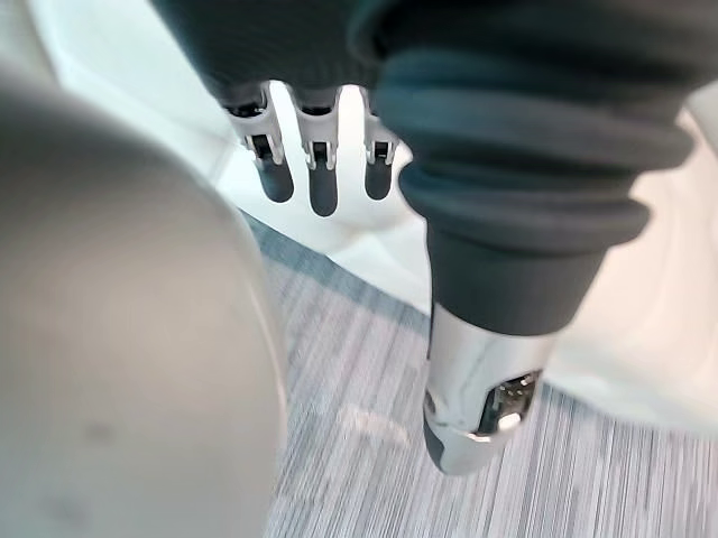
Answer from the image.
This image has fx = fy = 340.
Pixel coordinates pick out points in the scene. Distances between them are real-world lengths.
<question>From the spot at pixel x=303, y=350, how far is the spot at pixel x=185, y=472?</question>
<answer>Best guess: 0.394 meters.</answer>
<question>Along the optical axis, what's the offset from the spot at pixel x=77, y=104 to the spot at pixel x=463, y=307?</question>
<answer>Depth difference is -0.144 meters.</answer>
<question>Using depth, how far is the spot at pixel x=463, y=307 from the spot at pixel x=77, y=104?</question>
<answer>approx 0.268 meters</answer>
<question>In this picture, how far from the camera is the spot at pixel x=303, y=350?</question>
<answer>0.593 meters or so.</answer>
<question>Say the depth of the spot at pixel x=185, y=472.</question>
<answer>Its depth is about 0.200 meters.</answer>
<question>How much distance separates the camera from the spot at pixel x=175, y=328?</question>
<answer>The depth is 0.198 meters.</answer>
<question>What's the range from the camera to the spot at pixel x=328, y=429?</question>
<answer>0.595 meters.</answer>
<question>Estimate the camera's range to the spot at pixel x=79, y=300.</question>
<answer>Depth: 0.158 meters.</answer>
